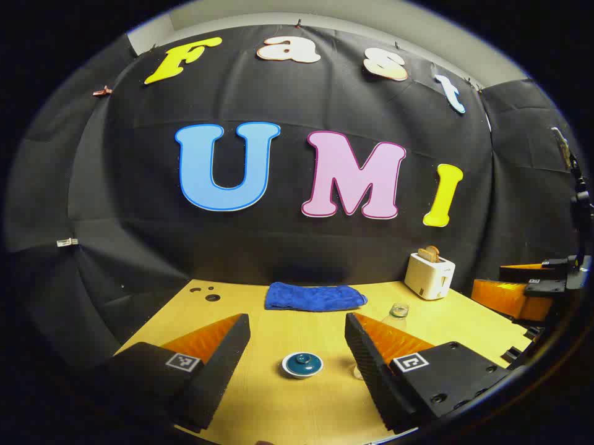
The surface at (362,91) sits 54.0 cm from the camera.
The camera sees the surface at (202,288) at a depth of 67.2 cm.
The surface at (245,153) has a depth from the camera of 56.0 cm.
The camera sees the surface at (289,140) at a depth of 56.9 cm.
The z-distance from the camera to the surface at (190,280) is 71.0 cm.
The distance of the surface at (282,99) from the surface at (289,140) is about 17.5 cm.
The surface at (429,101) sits 54.6 cm from the camera.
